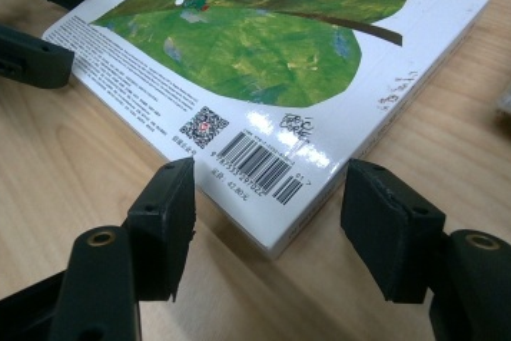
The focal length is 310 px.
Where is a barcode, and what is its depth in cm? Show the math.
Position in the image: (258, 165)
Opposite edges: (243, 174), (264, 148)
Apparent size = √((264 - 243)² + (174 - 148)²) = 33 px
Real size ≈ 1.1 cm
Depth = focal length × real size / apparent size = 310 × 1.1 / 33 = 10.3 cm
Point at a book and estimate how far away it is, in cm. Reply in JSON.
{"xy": [261, 85], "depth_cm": 12.7}
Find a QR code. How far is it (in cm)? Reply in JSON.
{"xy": [202, 129], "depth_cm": 11.5}
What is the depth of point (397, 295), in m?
0.07
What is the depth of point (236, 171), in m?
0.10
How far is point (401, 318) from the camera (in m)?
0.09
